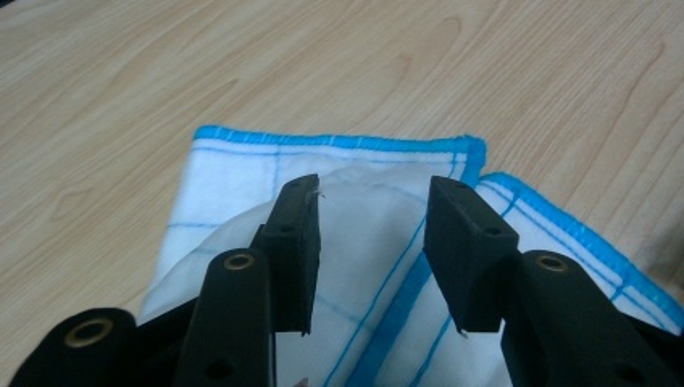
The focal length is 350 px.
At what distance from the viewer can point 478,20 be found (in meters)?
0.199

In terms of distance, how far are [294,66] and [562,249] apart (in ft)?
0.512

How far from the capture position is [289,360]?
0.108 metres

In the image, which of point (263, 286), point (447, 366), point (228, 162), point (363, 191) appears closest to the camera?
point (263, 286)

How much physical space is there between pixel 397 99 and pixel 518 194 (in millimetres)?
77

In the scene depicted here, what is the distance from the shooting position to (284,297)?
76mm

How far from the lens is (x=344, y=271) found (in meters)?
0.123

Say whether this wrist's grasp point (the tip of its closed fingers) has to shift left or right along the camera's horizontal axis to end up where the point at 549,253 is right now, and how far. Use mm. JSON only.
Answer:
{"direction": "right", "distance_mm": 33}

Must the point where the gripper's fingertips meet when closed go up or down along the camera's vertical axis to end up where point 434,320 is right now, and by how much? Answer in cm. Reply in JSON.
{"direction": "down", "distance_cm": 3.6}

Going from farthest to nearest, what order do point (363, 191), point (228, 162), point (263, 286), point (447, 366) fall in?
point (228, 162) > point (363, 191) > point (447, 366) > point (263, 286)

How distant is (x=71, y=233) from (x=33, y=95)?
105 millimetres

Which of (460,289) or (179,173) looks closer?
(460,289)

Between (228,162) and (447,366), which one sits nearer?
(447,366)

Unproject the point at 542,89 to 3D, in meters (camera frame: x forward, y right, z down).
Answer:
(0.172, 0.099, -0.052)

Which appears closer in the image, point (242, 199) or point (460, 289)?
point (460, 289)

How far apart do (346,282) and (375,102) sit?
0.320ft

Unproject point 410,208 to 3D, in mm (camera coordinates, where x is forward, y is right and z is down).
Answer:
(134, 26, 6)

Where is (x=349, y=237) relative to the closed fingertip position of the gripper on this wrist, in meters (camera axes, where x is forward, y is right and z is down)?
(0.016, -0.007, 0.009)

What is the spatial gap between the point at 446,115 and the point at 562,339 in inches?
5.27

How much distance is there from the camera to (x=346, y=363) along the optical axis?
0.110 meters

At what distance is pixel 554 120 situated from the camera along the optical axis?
0.537ft

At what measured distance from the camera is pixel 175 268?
13.3cm

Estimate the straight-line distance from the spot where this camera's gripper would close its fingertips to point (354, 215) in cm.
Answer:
2.1

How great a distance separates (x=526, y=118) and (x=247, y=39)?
161 millimetres

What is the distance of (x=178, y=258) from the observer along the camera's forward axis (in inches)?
5.86

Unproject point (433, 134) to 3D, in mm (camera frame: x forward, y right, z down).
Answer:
(166, 43, -28)

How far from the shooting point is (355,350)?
4.33 inches
